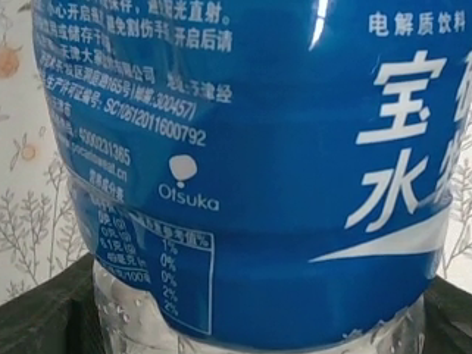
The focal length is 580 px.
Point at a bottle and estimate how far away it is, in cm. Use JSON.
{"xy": [259, 5], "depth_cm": 5.6}
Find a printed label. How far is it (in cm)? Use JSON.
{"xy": [259, 128], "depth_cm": 6.0}
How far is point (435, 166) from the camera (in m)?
0.070
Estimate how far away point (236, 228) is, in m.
0.065
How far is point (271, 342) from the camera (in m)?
0.071
